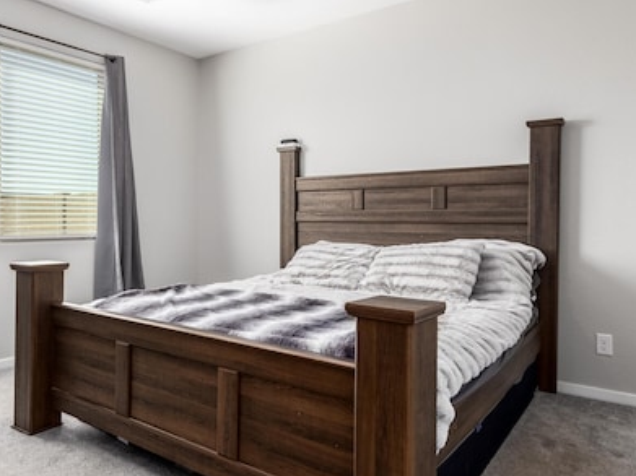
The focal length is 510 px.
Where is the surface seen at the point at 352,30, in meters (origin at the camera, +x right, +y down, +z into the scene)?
(0.25, -1.58, 3.82)

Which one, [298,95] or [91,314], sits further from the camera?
[298,95]

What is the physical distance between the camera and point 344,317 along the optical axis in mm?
2107

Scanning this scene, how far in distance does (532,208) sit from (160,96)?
10.3ft

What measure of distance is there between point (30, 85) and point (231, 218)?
192 cm

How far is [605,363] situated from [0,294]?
12.3 feet

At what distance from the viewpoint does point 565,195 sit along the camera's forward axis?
10.1 ft

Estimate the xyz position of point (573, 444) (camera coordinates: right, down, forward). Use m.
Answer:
(1.14, 0.93, 2.44)

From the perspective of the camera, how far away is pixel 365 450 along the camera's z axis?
140 cm

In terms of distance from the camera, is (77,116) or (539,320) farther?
(77,116)

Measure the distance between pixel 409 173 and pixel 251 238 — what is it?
156 centimetres

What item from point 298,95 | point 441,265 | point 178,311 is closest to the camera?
point 178,311

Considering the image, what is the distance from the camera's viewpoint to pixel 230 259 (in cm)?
455

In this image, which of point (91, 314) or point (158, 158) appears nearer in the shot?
point (91, 314)

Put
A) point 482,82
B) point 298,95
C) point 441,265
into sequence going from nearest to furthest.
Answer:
point 441,265
point 482,82
point 298,95

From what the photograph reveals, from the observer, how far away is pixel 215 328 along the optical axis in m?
1.93

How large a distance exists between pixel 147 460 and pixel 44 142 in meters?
2.49

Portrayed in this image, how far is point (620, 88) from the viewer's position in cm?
290

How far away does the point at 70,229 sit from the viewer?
3736 millimetres

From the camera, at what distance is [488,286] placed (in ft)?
9.19

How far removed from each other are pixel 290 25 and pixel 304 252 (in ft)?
6.04

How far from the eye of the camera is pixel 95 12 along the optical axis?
11.8 ft

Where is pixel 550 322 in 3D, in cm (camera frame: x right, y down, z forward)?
(133, 48, 308)
